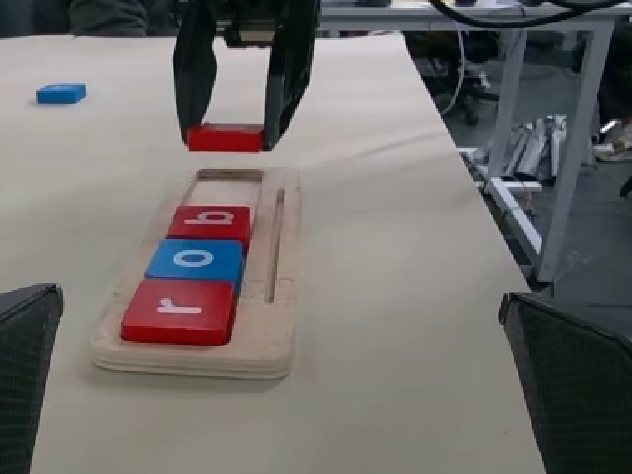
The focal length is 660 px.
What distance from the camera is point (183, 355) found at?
17.9cm

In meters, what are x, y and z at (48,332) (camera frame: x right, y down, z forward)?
(-0.041, 0.015, 0.095)

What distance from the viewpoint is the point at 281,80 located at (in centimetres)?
29.5

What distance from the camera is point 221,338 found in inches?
7.23

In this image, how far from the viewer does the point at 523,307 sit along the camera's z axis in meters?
0.100

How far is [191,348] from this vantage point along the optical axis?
0.182 m

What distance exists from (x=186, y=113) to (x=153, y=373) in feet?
0.490

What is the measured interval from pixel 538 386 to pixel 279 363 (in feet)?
0.318

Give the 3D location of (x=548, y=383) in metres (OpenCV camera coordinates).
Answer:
(0.031, 0.020, 0.092)

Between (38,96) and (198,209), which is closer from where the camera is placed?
(198,209)

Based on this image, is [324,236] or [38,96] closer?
[324,236]

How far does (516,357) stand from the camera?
0.104 meters

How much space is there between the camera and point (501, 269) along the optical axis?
0.259 metres

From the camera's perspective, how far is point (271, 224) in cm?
26.5

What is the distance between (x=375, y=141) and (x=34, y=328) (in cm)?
31.2

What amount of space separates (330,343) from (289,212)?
3.35 inches

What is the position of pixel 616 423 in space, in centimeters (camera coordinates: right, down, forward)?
(3.3, 2.1, 7.5)

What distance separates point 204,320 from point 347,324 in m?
0.051

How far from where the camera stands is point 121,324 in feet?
0.600
